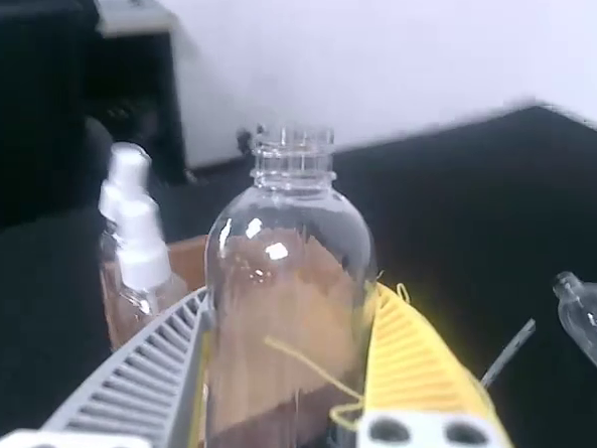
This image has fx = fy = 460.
From the viewpoint of this photo, the upright open bottle at <289, 259> is 102 mm away.
From where the picture was taken, the spot at <153, 278> is about 237 mm away.
From the viewpoint of this photo, the spot at <120, 381> is 87 mm away.
The distance between the camera and the spot at <20, 11> comes out to 494 mm.
